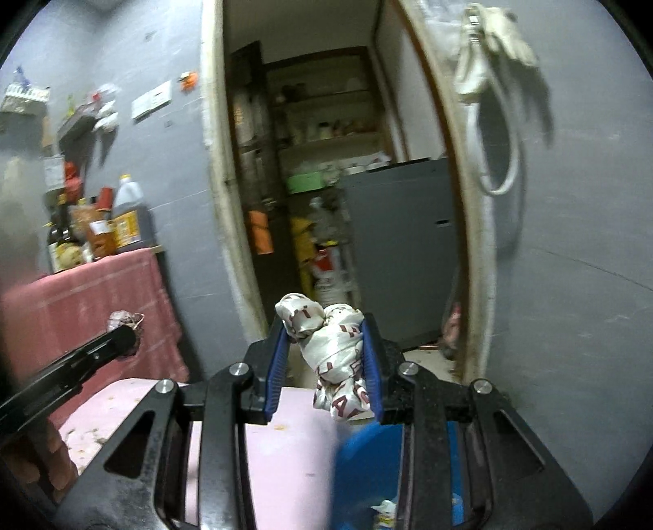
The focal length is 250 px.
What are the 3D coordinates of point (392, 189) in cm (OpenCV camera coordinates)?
(28.7, -28.0, 96.1)

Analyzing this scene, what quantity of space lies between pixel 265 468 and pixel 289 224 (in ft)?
4.592

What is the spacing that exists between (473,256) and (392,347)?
71.4 cm

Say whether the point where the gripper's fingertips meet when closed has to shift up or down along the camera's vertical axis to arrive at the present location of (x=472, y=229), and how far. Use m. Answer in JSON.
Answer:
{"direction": "up", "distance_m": 0.123}

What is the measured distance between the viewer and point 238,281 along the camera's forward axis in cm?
69.3

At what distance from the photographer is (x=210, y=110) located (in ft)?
1.947

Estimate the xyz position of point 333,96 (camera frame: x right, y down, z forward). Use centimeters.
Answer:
(9.0, -128.9, 168.1)

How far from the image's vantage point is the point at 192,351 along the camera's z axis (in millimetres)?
735

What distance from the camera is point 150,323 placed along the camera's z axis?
541 mm

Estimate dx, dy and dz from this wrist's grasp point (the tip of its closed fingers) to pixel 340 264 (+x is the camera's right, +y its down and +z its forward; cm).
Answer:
(12.0, 0.1, 150.4)

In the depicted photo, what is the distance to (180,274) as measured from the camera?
0.684 m

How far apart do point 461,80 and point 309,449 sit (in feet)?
2.519

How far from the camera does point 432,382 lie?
0.221 feet

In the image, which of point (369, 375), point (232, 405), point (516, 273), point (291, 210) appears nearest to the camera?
point (232, 405)

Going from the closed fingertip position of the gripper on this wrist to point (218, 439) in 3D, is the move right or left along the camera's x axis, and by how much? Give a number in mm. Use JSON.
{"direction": "left", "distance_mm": 27}

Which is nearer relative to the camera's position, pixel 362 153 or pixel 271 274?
pixel 271 274

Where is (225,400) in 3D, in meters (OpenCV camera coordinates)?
(-0.029, 0.042, 0.062)

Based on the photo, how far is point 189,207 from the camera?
64.4 cm

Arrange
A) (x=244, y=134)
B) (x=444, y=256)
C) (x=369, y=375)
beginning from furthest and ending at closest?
(x=244, y=134) > (x=444, y=256) > (x=369, y=375)

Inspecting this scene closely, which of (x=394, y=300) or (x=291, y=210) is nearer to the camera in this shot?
(x=394, y=300)

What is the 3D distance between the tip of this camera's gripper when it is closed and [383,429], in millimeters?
317

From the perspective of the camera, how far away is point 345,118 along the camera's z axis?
175.1cm

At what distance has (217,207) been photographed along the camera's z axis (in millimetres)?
649

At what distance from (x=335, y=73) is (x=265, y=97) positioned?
30.35 inches

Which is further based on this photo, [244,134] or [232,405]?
[244,134]

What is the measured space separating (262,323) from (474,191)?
0.745 m
